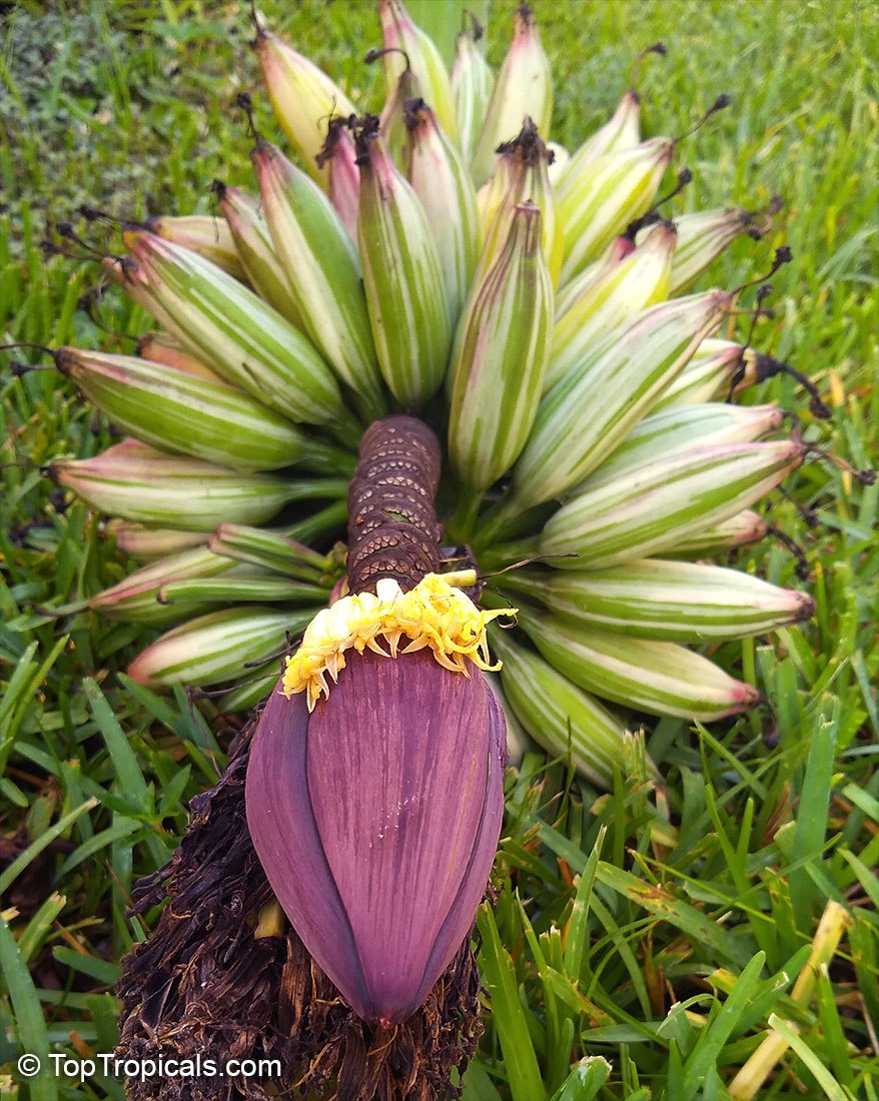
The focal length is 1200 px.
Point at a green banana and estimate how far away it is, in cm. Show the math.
Location: (665, 601)
Edges: (497, 583), (814, 609)
Size in pixels = √((814 - 497)² + (609 - 583)²) = 318 px
Actual size ≈ 14.6 cm
Depth = focal length · actual size / size in pixels = 1200 · 14.6 / 318 = 55.1 cm
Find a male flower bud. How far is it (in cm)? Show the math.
Location: (382, 790)
Edges: (369, 1017), (392, 582)
Size in pixels = √((392 - 369)² + (1017 - 582)²) = 436 px
Actual size ≈ 13.3 cm
Depth = focal length · actual size / size in pixels = 1200 · 13.3 / 436 = 36.6 cm
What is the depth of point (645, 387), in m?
0.525
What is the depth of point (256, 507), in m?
0.584
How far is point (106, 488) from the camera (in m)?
0.574
